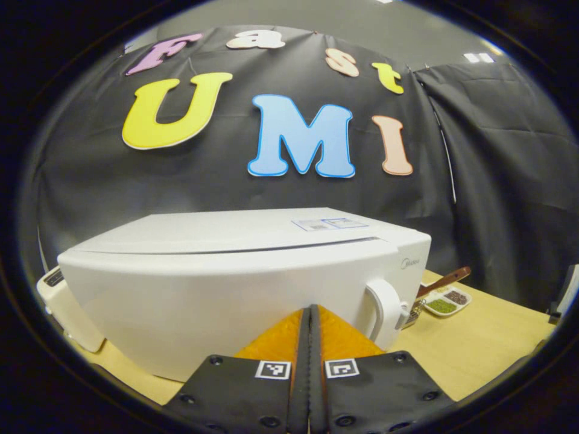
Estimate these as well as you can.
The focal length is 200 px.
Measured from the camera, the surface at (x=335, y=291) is 15.3 cm away.
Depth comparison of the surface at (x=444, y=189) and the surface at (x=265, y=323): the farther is the surface at (x=444, y=189).
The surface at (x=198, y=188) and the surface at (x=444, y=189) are 104.7 cm apart.
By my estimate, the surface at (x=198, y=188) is 46.5 cm from the camera.
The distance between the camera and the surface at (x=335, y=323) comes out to 11.0 cm.
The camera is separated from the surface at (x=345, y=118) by 59.4 cm.
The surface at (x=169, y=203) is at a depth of 44.0 cm.
